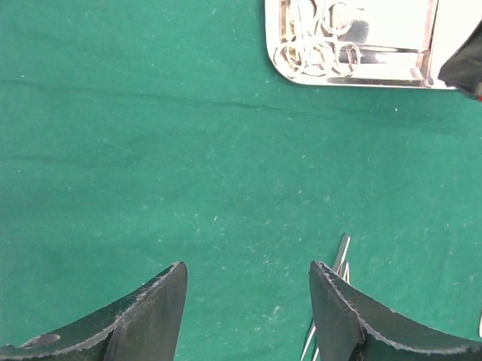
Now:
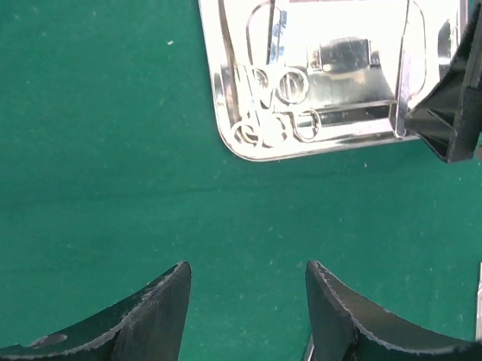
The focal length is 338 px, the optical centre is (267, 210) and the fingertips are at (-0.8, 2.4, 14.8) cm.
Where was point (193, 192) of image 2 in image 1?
[234, 106]
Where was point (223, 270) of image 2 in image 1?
[253, 192]
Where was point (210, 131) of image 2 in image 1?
[256, 48]
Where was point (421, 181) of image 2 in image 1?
[445, 134]
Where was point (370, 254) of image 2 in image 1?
[393, 199]
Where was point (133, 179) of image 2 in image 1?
[177, 82]
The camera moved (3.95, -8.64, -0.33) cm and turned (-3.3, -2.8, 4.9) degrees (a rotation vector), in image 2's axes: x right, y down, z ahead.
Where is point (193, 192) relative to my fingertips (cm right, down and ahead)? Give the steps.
Same point in image 1: (234, 106)
Lens distortion: small
Corrected for the turn = (234, 106) rotated by (3.3, 2.8, -4.9) degrees = (240, 87)
Parallax in y = 87 - 192 = -105 px
Pixels from centre = 87 - 210 = -123 px
Depth = (focal length * move down - pixels from centre * move ahead) / parallax = (338 * (-8.64) - (-123) * (-0.33)) / (-105) = (-2920.32 - 40.59) / (-105) = -2960.91 / (-105) = 28.2 cm
Right of the camera = (x - centre x) * depth / focal length = (193 - 267) * 28.2 / 338 = -6.2 cm
Down from the camera = (y - centre y) * depth / focal length = (192 - 210) * 28.2 / 338 = -1.5 cm
From the fingertips = (right, down, depth) - fingertips = (-6.2, -1.5, 28.2) - (-0.8, 2.4, 14.8) = (-5.4, -3.9, 13.4) cm
Between the fingers? no
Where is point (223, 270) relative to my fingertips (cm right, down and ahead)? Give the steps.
Same point in image 1: (253, 192)
Lens distortion: small
Corrected for the turn = (253, 192) rotated by (3.3, 2.8, -4.9) degrees = (267, 173)
Parallax in y = 173 - 270 = -97 px
Pixels from centre = 173 - 210 = -37 px
Depth = (focal length * move down - pixels from centre * move ahead) / parallax = (338 * (-8.64) - (-37) * (-0.33)) / (-97) = (-2920.32 - 12.21) / (-97) = -2932.53 / (-97) = 30.2 cm
Right of the camera = (x - centre x) * depth / focal length = (223 - 267) * 30.2 / 338 = -3.9 cm
Down from the camera = (y - centre y) * depth / focal length = (270 - 210) * 30.2 / 338 = 5.4 cm
From the fingertips = (right, down, depth) - fingertips = (-3.9, 5.4, 30.2) - (-0.8, 2.4, 14.8) = (-3.1, 3.0, 15.4) cm
Between the fingers? no
